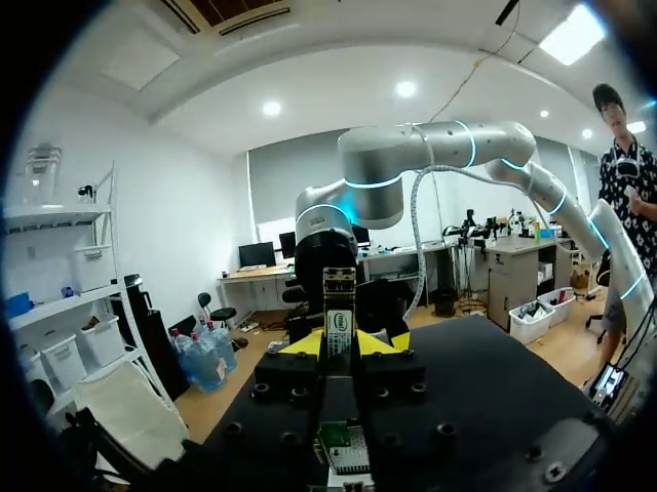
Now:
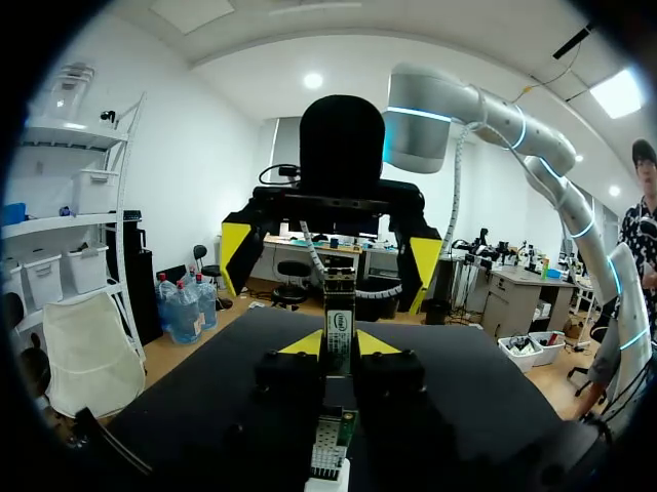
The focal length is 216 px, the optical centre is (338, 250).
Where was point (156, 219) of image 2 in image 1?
[156, 279]
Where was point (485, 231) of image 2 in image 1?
[470, 211]
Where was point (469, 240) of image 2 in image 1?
[458, 224]
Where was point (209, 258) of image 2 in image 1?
[215, 303]
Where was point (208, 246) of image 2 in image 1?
[211, 292]
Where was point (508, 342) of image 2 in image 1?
[519, 312]
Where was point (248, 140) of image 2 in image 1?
[224, 180]
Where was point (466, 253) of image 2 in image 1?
[458, 237]
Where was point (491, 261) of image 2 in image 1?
[483, 240]
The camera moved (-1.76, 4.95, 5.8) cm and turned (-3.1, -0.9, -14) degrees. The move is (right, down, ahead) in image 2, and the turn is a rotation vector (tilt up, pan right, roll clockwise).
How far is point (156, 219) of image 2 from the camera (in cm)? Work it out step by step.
In image 1: (156, 279)
Lens distortion: too large to triangulate
Depth by eye ≈ 147.5 cm
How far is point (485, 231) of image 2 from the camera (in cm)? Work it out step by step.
In image 1: (470, 211)
Lens distortion: too large to triangulate
Depth by eye ≈ 184.8 cm
